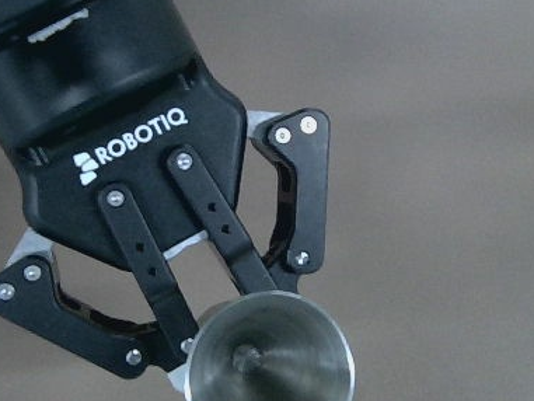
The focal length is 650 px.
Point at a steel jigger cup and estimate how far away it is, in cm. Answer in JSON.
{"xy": [269, 361], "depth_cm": 22.9}
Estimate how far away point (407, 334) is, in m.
0.40
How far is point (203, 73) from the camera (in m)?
0.22
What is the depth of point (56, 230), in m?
0.21
